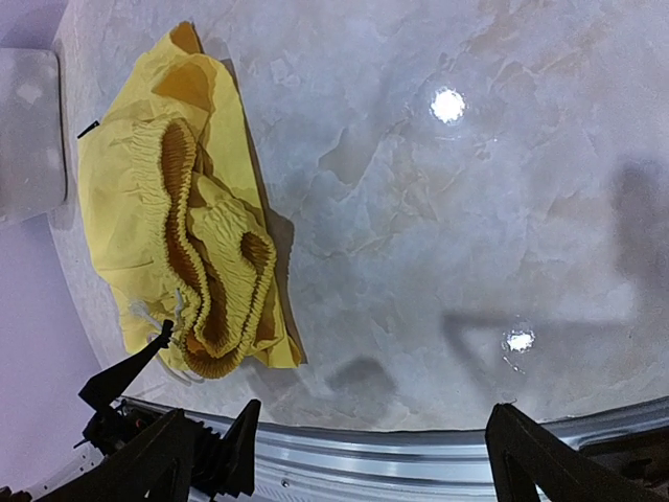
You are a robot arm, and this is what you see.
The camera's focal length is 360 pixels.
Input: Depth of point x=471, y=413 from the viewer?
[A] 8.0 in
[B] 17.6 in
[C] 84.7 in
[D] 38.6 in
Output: [A]
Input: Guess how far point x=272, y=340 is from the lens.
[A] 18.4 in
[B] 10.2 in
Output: [B]
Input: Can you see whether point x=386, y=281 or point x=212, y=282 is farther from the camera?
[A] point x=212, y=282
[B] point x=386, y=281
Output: [A]
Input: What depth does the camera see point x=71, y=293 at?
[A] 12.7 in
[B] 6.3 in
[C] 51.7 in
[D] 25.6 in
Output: [D]
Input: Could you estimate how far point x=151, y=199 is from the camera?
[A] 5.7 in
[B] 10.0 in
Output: [B]
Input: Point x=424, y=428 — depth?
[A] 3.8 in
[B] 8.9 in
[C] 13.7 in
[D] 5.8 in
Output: [B]
